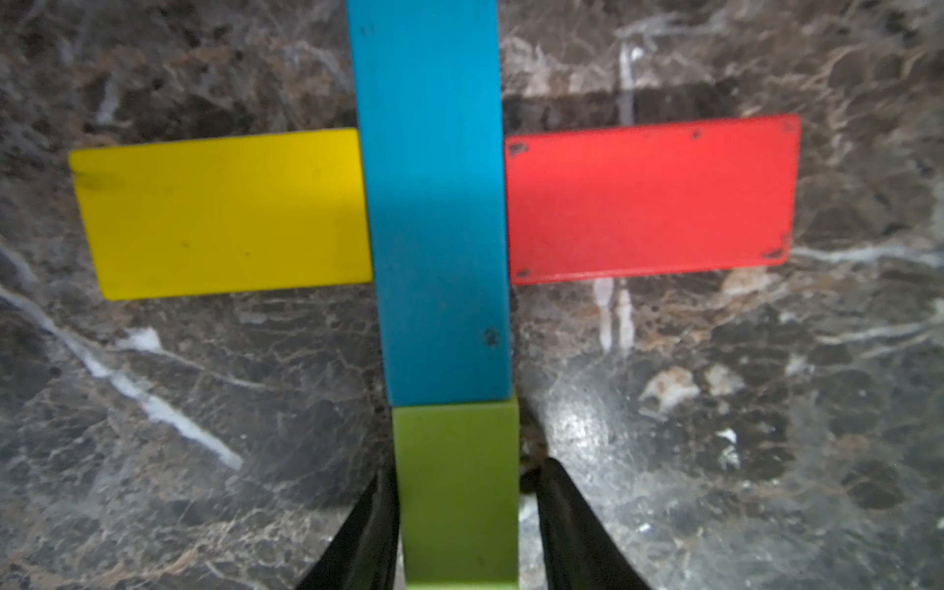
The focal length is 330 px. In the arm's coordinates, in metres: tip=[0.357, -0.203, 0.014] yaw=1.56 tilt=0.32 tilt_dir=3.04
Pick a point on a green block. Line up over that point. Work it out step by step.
Green block: at (457, 511)
Where the gripper would land: (464, 473)
Error right in the image: about -0.002 m
Error up in the image: about 0.001 m
Image right, in the arm's axes = (cos(yaw), sin(yaw)) = (cos(1.56), sin(1.56)) = (0.011, 1.000)
Image up, in the arm's axes = (-sin(yaw), cos(yaw)) = (-1.000, 0.011)
Move = error right * image right + error up * image up = -0.002 * (0.011, 1.000) + 0.001 * (-1.000, 0.011) = (-0.001, -0.002) m
New position = tip + move = (0.357, -0.203) + (-0.001, -0.002) = (0.356, -0.205) m
Length of the move = sqrt((-0.001)^2 + (-0.002)^2) = 0.002 m
Lined up to begin with (within 0.02 m)? 0.002 < 0.02, so yes
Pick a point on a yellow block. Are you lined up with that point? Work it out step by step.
Yellow block: at (220, 214)
Where the gripper would land: (464, 473)
Error right in the image: about -0.052 m
Error up in the image: about 0.068 m
Image right, in the arm's axes = (cos(yaw), sin(yaw)) = (cos(1.56), sin(1.56)) = (0.011, 1.000)
Image up, in the arm's axes = (-sin(yaw), cos(yaw)) = (-1.000, 0.011)
Move = error right * image right + error up * image up = -0.052 * (0.011, 1.000) + 0.068 * (-1.000, 0.011) = (-0.069, -0.051) m
New position = tip + move = (0.357, -0.203) + (-0.069, -0.051) = (0.288, -0.254) m
Length of the move = sqrt((-0.069)^2 + (-0.051)^2) = 0.086 m
Lined up (within 0.02 m)? 0.086 >= 0.02, so no
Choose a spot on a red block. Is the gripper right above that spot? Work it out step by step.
Red block: at (648, 200)
Where the gripper would land: (464, 473)
Error right in the image: about 0.038 m
Error up in the image: about 0.070 m
Image right, in the arm's axes = (cos(yaw), sin(yaw)) = (cos(1.56), sin(1.56)) = (0.011, 1.000)
Image up, in the arm's axes = (-sin(yaw), cos(yaw)) = (-1.000, 0.011)
Move = error right * image right + error up * image up = 0.038 * (0.011, 1.000) + 0.070 * (-1.000, 0.011) = (-0.070, 0.039) m
New position = tip + move = (0.357, -0.203) + (-0.070, 0.039) = (0.287, -0.164) m
Length of the move = sqrt((-0.070)^2 + 0.039^2) = 0.080 m
Lined up (within 0.02 m)? 0.080 >= 0.02, so no
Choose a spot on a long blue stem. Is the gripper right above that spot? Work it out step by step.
Long blue stem: at (435, 204)
Where the gripper would land: (464, 473)
Error right in the image: about -0.006 m
Error up in the image: about 0.070 m
Image right, in the arm's axes = (cos(yaw), sin(yaw)) = (cos(1.56), sin(1.56)) = (0.011, 1.000)
Image up, in the arm's axes = (-sin(yaw), cos(yaw)) = (-1.000, 0.011)
Move = error right * image right + error up * image up = -0.006 * (0.011, 1.000) + 0.070 * (-1.000, 0.011) = (-0.070, -0.005) m
New position = tip + move = (0.357, -0.203) + (-0.070, -0.005) = (0.287, -0.208) m
Length of the move = sqrt((-0.070)^2 + (-0.005)^2) = 0.070 m
Lined up (within 0.02 m)? 0.070 >= 0.02, so no
